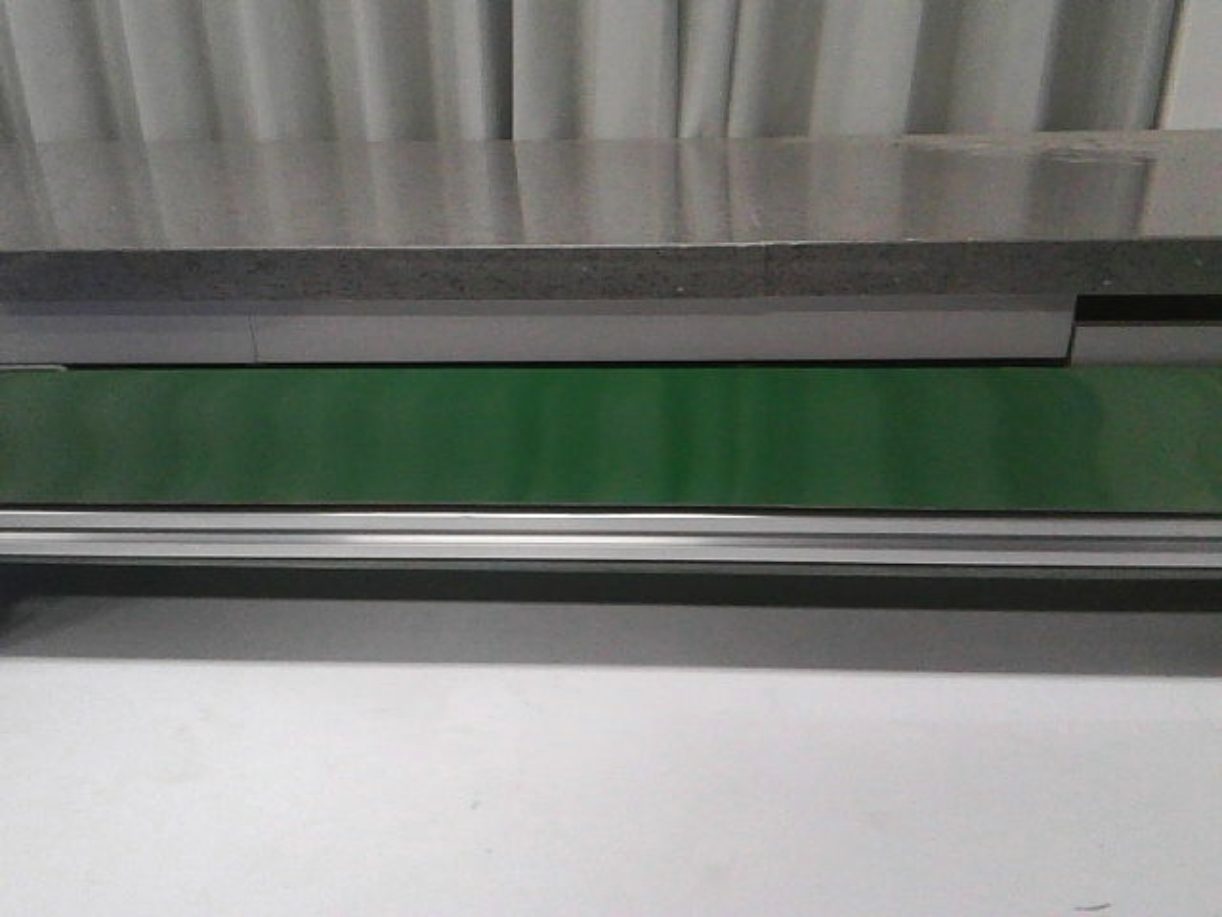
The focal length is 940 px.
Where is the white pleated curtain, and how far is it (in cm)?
(73, 71), 126.0 cm
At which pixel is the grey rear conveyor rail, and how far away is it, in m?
(33, 333), 0.705 m
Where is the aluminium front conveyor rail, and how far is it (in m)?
(27, 537), 0.374 m
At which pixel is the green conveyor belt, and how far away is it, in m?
(1064, 436), 0.404 m
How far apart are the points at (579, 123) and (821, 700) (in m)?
1.067
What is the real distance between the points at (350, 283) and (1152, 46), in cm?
106.5
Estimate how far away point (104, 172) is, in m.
1.309
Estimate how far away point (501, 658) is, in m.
0.383
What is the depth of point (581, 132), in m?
1.263
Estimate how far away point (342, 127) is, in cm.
132.8
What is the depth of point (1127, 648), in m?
0.381
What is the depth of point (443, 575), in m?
0.440
